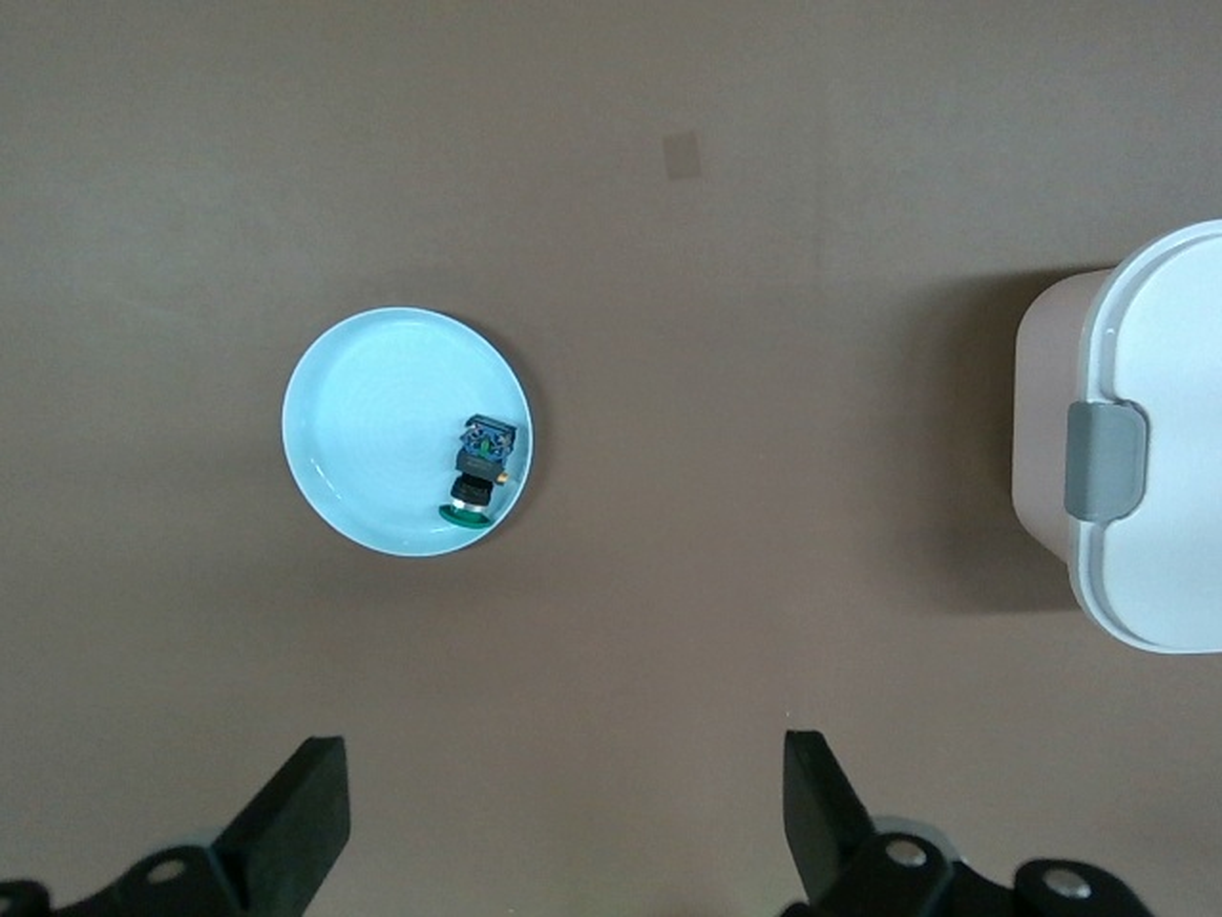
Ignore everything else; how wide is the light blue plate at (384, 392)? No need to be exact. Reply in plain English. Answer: Measured across, the light blue plate at (384, 392) comes to 0.18 metres.
